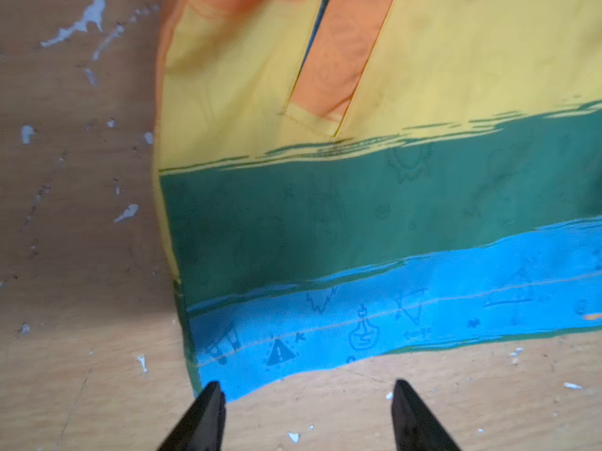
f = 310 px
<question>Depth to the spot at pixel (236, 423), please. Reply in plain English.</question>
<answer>The spot at pixel (236, 423) sits about 16.1 cm away.</answer>
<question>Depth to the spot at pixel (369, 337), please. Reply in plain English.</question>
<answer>The spot at pixel (369, 337) sits about 15.1 cm away.</answer>
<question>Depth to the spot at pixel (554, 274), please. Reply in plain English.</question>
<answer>The spot at pixel (554, 274) sits about 15.3 cm away.</answer>
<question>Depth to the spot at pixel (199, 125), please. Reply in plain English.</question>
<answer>The spot at pixel (199, 125) sits about 12.2 cm away.</answer>
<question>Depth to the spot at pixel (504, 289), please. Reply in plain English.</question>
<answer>The spot at pixel (504, 289) sits about 15.2 cm away.</answer>
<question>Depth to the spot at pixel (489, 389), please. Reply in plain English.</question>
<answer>The spot at pixel (489, 389) sits about 17.6 cm away.</answer>
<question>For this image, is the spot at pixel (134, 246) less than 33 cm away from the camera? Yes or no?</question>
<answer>Yes</answer>
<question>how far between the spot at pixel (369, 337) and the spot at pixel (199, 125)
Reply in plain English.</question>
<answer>About 11.7 cm apart.</answer>
